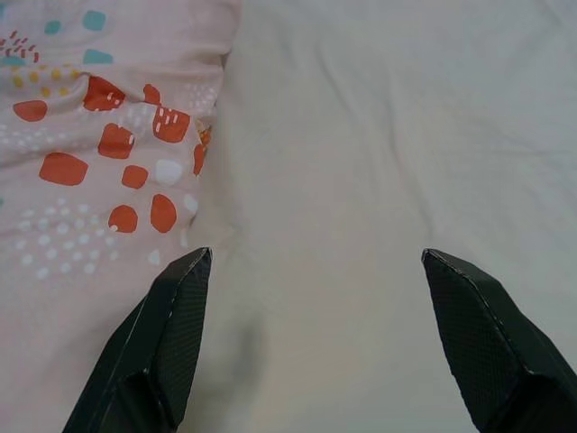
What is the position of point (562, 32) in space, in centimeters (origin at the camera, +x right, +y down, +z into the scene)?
(38.0, -25.1, 51.3)

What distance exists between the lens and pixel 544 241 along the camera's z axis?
33.9 centimetres

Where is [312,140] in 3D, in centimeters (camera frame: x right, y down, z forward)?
(2.5, -8.1, 41.3)

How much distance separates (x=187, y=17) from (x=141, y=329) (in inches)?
15.80

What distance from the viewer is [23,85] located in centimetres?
27.7

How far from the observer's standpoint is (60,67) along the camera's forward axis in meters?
0.292

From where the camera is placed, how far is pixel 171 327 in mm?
78

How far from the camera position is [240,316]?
30.9cm

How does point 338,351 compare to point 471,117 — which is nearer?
point 338,351

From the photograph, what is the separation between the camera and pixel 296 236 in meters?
0.348

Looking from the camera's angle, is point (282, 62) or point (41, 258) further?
point (282, 62)

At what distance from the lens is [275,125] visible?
0.427 meters

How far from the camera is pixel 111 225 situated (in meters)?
0.267

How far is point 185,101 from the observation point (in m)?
0.366

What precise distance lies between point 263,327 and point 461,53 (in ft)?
1.452

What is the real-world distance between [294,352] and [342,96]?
0.307m

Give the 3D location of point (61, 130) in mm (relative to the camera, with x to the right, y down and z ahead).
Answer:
(-171, -61, 272)

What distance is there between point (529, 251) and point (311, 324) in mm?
212

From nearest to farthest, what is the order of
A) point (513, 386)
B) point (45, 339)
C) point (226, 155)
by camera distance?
point (513, 386)
point (45, 339)
point (226, 155)

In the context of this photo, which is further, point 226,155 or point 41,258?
point 226,155

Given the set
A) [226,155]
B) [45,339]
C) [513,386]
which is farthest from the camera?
[226,155]

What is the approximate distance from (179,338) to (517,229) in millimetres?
357

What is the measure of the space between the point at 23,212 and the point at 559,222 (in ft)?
1.465
